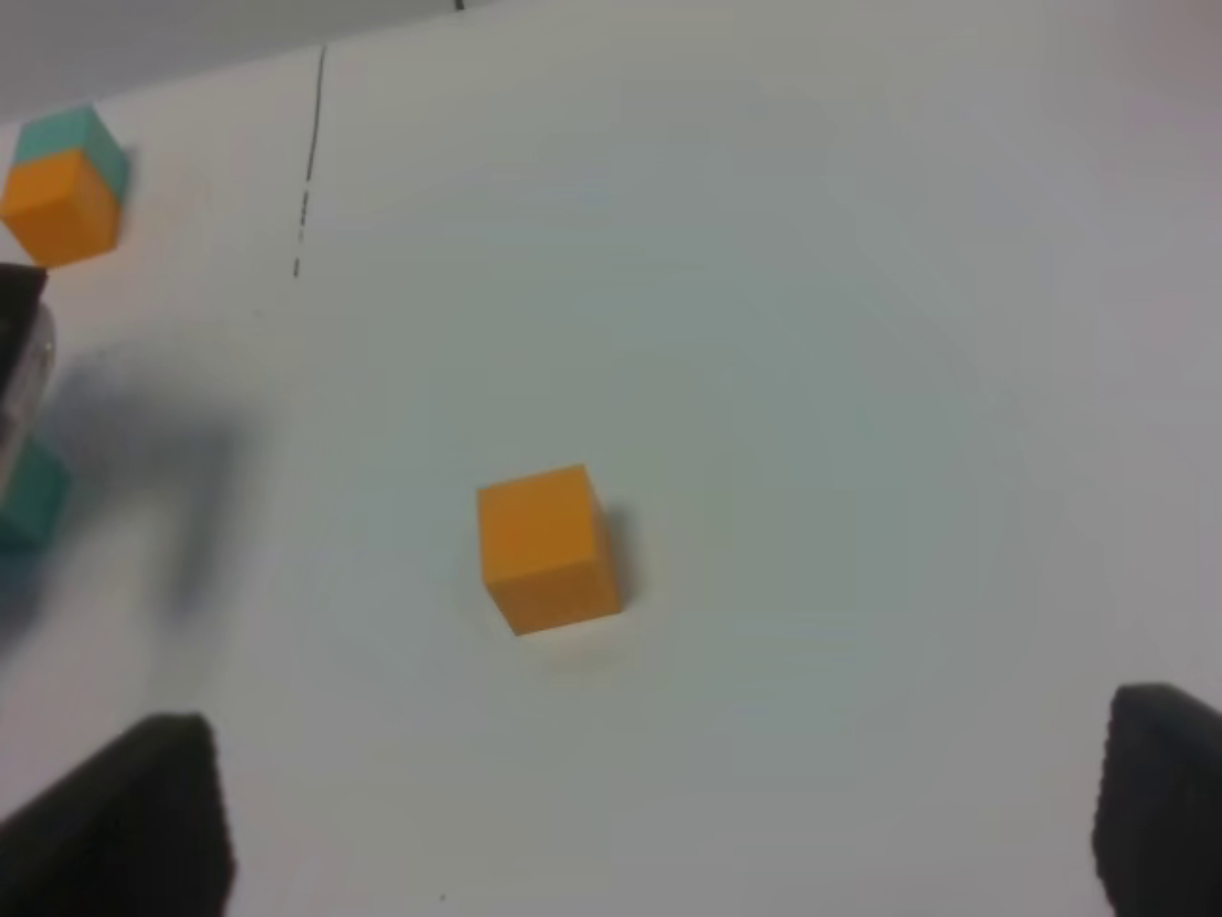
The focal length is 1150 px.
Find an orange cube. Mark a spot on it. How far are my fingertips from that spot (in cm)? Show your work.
Where the fingertips would meet: at (651, 761), depth ≈ 12.0 cm
Orange cube: at (547, 551), depth ≈ 38.1 cm
Forward = object depth − fingertip depth = 38.1 − 12.0 = 26.1 cm
Right of the fingertips ≈ -2.5 cm
Down from the fingertips ≈ -0.2 cm
Distance = √(forward² + right² + down²) = √(26.1² + (-2.5)² + (-0.2)²) = 26.2 cm
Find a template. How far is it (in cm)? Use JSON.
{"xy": [62, 188], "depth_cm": 59.2}
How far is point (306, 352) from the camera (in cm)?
52.9
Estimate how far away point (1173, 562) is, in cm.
37.9
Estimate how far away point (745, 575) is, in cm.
40.7
